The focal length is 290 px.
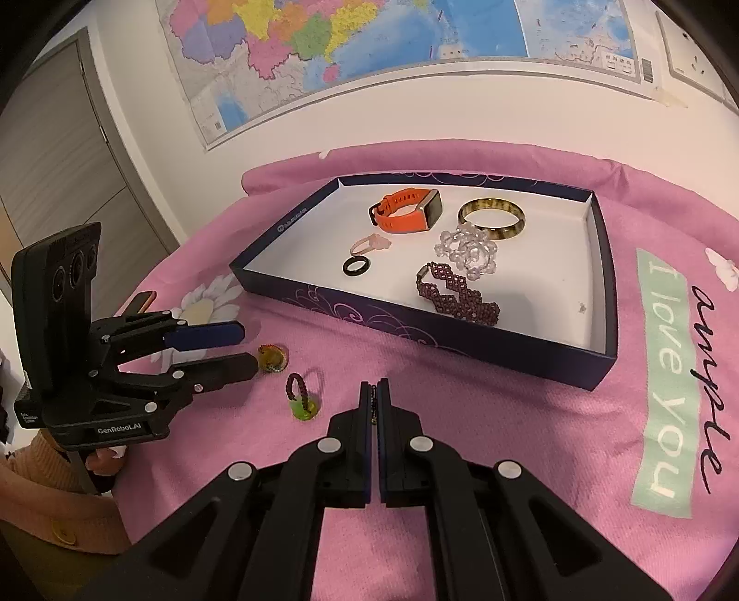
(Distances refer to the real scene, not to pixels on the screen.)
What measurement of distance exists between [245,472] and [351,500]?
0.029 metres

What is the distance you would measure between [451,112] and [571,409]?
34.8cm

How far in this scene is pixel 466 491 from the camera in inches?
2.24

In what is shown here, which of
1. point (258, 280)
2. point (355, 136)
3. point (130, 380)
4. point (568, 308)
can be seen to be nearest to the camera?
point (130, 380)

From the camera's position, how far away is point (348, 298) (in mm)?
168

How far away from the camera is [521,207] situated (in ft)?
0.741

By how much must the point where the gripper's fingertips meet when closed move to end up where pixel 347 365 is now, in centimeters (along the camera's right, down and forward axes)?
(-1.5, -0.9, 4.1)

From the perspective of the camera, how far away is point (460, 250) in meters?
0.205

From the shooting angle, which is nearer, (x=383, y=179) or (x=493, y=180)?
(x=493, y=180)

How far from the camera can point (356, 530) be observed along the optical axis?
10.4cm

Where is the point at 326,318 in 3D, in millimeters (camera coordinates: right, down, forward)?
(-32, -1, 203)

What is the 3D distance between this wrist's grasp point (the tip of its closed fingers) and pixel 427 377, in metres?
0.037

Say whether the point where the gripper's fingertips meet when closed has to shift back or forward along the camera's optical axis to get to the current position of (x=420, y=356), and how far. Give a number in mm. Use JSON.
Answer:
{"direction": "forward", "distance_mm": 31}

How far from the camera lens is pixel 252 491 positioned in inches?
2.32

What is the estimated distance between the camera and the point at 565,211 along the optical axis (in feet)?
0.674

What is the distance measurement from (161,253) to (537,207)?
1.537 meters

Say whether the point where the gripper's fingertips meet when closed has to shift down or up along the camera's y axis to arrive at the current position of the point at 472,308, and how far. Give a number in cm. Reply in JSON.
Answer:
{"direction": "up", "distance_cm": 4.4}

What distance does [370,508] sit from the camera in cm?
11.1

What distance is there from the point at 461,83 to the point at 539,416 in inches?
13.97

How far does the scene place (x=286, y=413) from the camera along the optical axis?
158 mm

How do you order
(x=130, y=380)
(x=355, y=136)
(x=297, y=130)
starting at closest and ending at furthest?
(x=130, y=380) < (x=355, y=136) < (x=297, y=130)

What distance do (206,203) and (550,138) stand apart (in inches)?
40.00

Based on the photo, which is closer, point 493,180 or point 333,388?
point 333,388

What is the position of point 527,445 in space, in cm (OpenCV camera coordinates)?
(7.4, 5.9, 10.9)

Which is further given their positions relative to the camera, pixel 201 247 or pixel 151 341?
pixel 201 247

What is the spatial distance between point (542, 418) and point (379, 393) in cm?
8.3

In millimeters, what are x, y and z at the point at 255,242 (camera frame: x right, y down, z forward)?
(-117, -79, 262)
